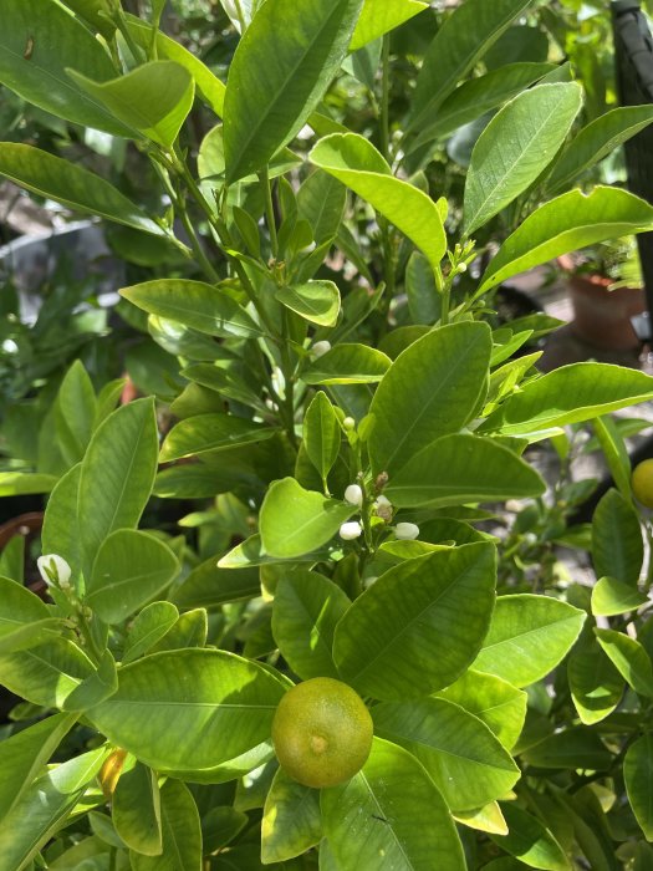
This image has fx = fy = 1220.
1. In the real world, how wide is the yellow-green citrus fruit at column 322, row 732? Report lengths in centimeters. Answer in JSON.
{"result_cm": 3.1}
2. With the gripper opened to 2.1 centimetres, will the green leaf at column 189, row 708 fit between the fingers? Answer in JSON.
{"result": false}
